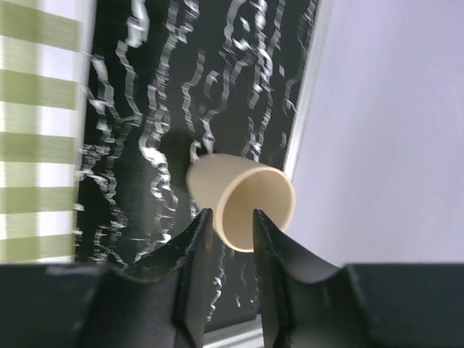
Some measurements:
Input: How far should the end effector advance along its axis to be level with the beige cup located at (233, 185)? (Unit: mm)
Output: 59
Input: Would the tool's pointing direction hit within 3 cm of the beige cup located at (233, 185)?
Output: No
